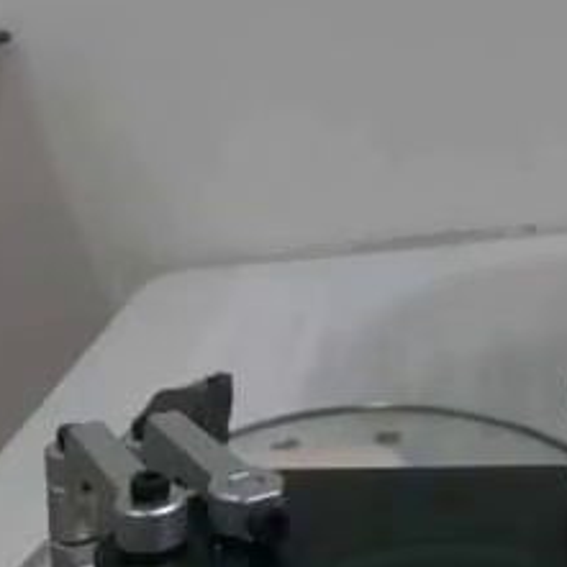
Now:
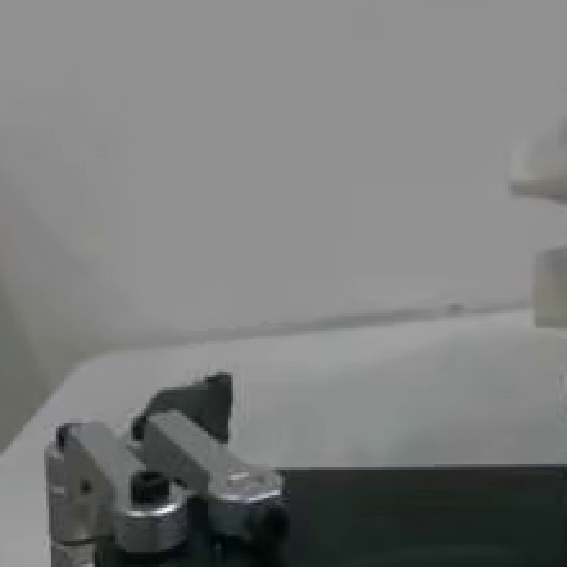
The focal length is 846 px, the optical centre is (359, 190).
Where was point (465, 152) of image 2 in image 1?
[545, 65]
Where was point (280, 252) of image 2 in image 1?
[349, 169]
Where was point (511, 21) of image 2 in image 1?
out of view
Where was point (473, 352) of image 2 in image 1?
[552, 270]
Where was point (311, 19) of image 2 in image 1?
out of view
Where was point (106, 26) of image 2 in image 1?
out of view
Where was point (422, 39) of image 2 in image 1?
out of view
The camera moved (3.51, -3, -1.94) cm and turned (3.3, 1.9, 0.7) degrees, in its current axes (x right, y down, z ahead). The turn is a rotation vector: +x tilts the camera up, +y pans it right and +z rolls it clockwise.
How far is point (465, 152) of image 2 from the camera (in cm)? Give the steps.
In image 1: (545, 65)
Lens distortion: small
With the camera's turn undone = (545, 65) rotated by (-3.3, -1.9, -0.7) degrees = (513, 113)
Disparity in x = 513 − 465 = 48 px
Pixels from centre = 513 − 359 = 154 px
Depth = (focal length × move right − pixels from centre × move ahead) / disparity = (846 × 3.51 − 154 × (-1.94)) / 48 = (2969.46 − (-298.76)) / 48 = 3268.22 / 48 = 68.1 cm
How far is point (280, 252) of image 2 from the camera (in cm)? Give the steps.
In image 1: (349, 169)
Lens distortion: small
With the camera's turn undone = (349, 169) rotated by (-3.3, -1.9, -0.7) degrees = (321, 218)
Disparity in x = 321 − 280 = 41 px
Pixels from centre = 321 − 359 = -38 px
Depth = (focal length × move right − pixels from centre × move ahead) / disparity = (846 × 3.51 − (-38) × (-1.94)) / 41 = (2969.46 − 73.72) / 41 = 2895.74 / 41 = 70.6 cm
